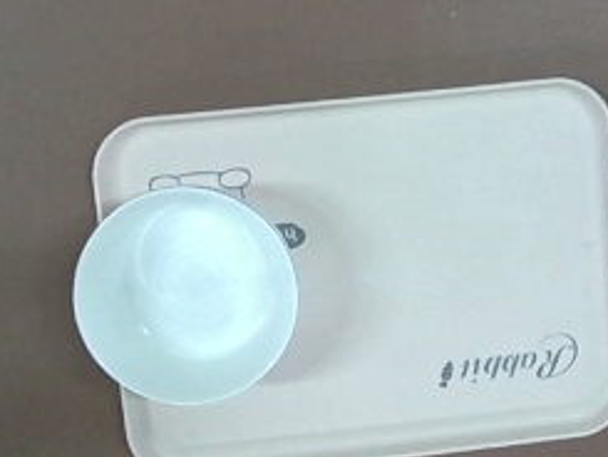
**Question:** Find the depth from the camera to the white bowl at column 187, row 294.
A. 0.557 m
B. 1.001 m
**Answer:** A

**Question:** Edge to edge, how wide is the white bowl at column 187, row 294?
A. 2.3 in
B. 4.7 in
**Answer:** B

